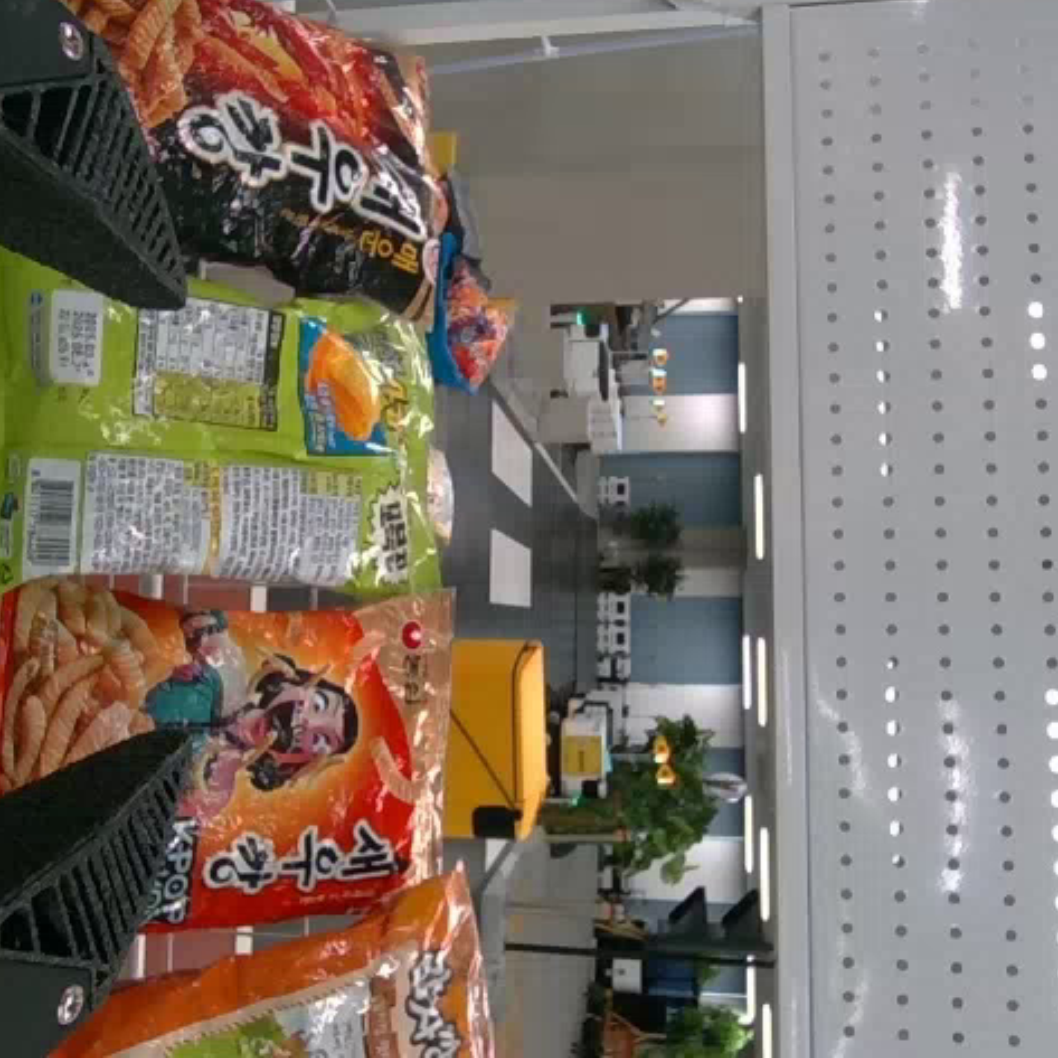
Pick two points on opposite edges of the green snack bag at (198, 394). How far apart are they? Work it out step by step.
Physical span ≈ 13.3 cm
Opposite edges: (197, 283), (202, 574)
Span in the image = √((202 - 197)² + (574 - 283)²) = 291 px
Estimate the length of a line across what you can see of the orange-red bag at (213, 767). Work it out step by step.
Physical span ≈ 14.2 cm
Opposite edges: (207, 924), (219, 611)
Span in the image = √((219 - 207)² + (924 - 611)²) = 313 px
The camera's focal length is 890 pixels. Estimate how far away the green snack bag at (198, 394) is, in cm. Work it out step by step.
Depth = focal length × physical span / span in the image = 890 × 13.3 / 291 = 40.7 cm
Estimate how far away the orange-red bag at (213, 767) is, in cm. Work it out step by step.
Depth = focal length × physical span / span in the image = 890 × 14.2 / 313 = 40.4 cm
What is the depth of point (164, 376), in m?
0.39
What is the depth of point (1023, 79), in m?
0.44
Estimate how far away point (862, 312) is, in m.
0.44
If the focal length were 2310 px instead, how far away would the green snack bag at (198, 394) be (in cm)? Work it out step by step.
Depth = focal length × physical span / span in the image = 2310 × 13.3 / 291 = 105.6 cm
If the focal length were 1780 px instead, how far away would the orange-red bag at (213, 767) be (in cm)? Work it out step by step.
Depth = focal length × physical span / span in the image = 1780 × 14.2 / 313 = 80.8 cm
